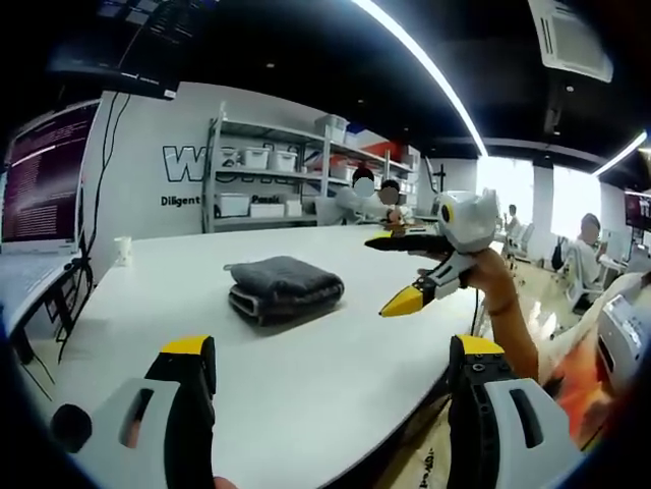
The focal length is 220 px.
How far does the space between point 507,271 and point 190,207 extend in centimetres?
286.2

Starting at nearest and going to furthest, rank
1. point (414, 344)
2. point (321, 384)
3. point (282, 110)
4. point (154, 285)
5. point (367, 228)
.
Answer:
1. point (321, 384)
2. point (414, 344)
3. point (154, 285)
4. point (367, 228)
5. point (282, 110)

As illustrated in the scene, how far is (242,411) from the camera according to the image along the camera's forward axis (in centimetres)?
15.6

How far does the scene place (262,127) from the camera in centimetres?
218.8

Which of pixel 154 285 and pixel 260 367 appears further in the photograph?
pixel 154 285

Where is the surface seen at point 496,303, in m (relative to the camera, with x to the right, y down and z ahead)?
(0.262, 0.091, 0.254)

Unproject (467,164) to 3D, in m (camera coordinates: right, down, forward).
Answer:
(4.003, -2.323, 5.038)

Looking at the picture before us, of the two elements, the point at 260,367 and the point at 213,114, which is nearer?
the point at 260,367

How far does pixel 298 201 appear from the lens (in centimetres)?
293.1

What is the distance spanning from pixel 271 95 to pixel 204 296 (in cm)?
326.9

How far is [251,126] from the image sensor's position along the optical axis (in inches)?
83.35

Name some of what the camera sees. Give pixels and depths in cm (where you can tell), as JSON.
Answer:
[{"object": "white table", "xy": [305, 406], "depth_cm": 17.6}, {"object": "monitor", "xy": [42, 173]}, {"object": "paper cup", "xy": [123, 250]}, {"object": "dark grey towel", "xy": [283, 288], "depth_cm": 32.0}]

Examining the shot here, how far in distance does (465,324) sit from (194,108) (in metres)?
3.151

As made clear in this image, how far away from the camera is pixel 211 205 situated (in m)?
1.932

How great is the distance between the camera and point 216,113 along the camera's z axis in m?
2.156

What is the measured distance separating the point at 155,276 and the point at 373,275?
24.00 inches

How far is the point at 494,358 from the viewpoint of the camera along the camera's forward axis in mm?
70

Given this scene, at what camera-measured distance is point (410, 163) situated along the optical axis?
4670 mm
